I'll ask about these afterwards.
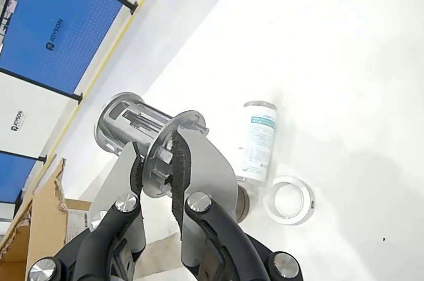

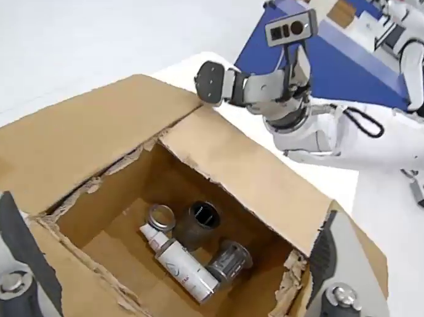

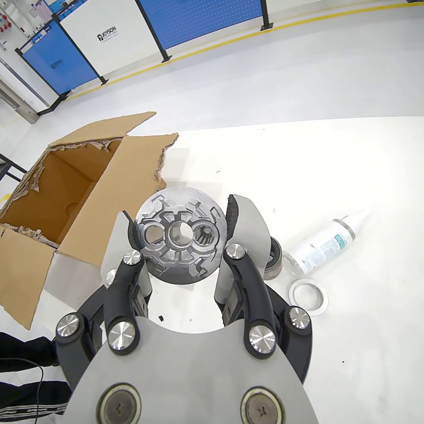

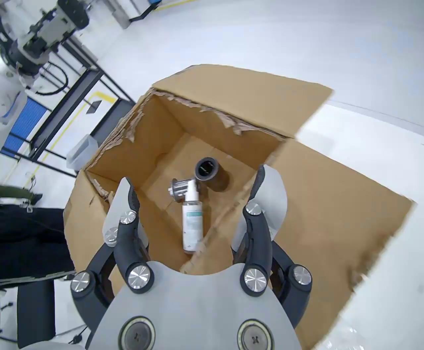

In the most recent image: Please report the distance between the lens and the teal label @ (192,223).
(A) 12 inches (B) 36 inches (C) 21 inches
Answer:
A
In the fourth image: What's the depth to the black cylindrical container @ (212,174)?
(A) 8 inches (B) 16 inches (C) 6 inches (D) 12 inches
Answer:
D
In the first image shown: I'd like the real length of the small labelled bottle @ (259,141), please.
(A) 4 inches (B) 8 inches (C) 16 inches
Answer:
A
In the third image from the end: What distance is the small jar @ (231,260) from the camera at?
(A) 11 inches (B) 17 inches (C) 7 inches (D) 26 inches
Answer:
B
